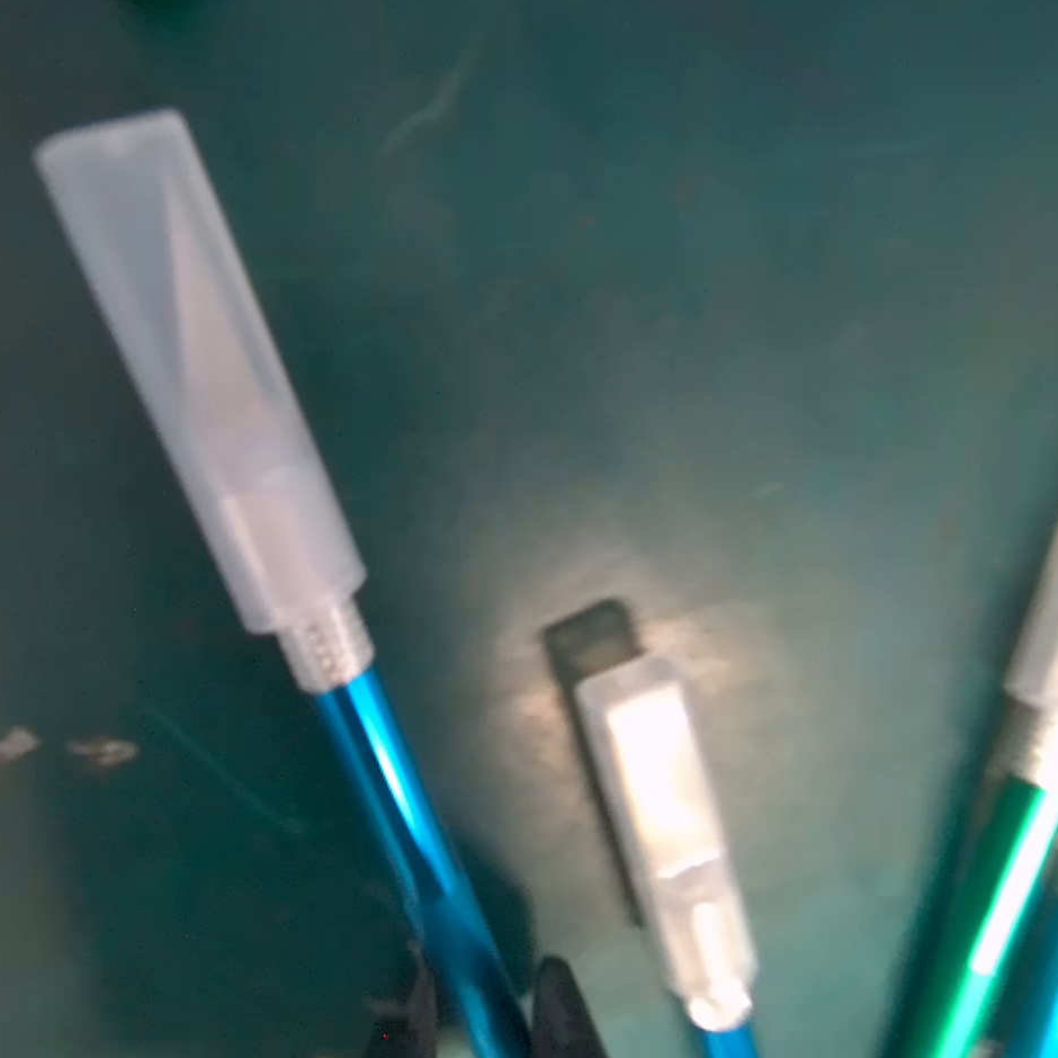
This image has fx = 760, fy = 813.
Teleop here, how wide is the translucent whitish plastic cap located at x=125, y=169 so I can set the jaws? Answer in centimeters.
roughly 1.3 centimeters
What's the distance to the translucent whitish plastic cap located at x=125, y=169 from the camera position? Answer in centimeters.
6.5 centimeters from the camera.
